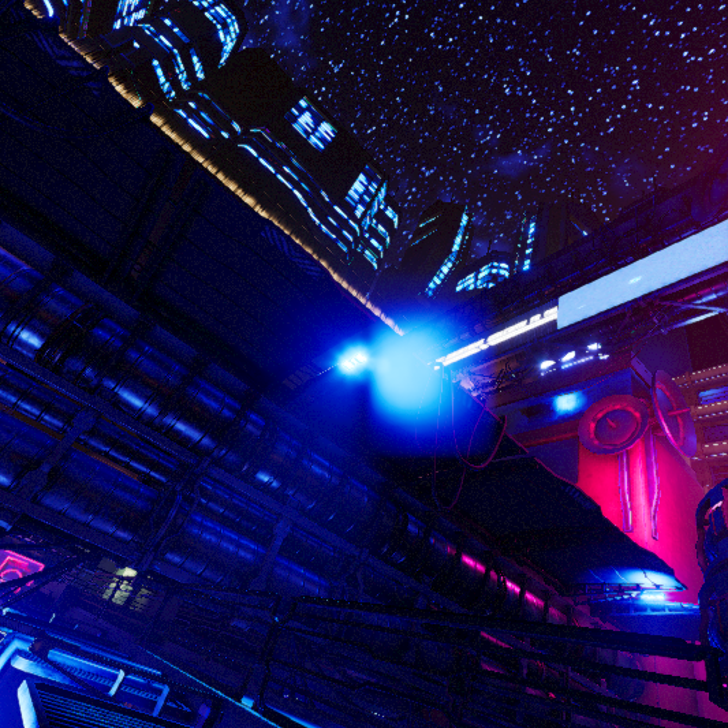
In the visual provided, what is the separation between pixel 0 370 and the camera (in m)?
9.30

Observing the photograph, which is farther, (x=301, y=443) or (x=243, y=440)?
(x=301, y=443)

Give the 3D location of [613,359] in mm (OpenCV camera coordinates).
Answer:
(17723, -285, 30425)

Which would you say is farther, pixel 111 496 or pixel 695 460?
pixel 695 460

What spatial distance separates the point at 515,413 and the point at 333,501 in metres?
26.6

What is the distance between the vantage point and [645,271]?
30429 mm

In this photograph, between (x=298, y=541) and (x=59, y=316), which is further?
(x=298, y=541)

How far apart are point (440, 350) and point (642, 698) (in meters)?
33.7

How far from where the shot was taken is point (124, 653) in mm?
8652

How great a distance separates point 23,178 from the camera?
8.79m

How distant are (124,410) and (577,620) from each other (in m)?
18.4

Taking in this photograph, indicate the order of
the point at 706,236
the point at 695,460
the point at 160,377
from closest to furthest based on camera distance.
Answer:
the point at 160,377, the point at 706,236, the point at 695,460

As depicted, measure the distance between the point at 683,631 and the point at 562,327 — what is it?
21715mm

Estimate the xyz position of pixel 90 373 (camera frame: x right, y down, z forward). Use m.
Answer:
(-5.99, 0.21, 9.80)

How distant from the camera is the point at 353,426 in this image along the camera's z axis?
1224 centimetres

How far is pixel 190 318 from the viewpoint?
10.6 m

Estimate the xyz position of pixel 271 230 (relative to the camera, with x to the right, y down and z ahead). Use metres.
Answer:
(-1.63, -2.35, 7.74)

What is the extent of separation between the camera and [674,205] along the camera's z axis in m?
30.6

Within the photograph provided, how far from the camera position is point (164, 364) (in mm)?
10620

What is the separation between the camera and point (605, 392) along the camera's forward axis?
1162 inches

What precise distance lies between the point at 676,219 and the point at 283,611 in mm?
36258

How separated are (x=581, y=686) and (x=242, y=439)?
17333 mm

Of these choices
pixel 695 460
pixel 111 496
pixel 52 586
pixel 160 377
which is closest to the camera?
pixel 111 496
